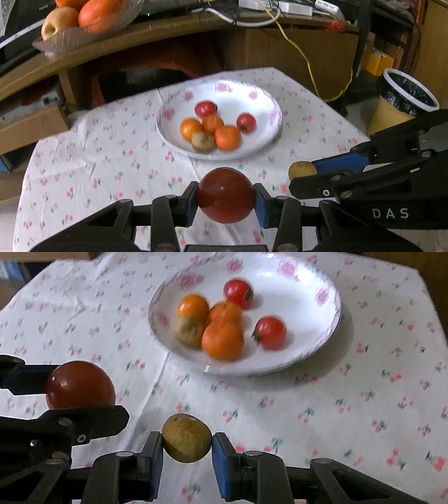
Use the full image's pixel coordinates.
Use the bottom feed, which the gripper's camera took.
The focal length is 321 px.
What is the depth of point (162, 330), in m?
0.297
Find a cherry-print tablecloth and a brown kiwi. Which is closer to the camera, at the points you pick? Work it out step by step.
Cherry-print tablecloth: at (338, 403), depth ≈ 23.5 cm
Brown kiwi: at (186, 437), depth ≈ 13.7 cm
Compare the depths: 13.7 < 23.5
Closer to the camera: brown kiwi
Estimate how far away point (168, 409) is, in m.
0.264
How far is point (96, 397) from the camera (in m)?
0.176
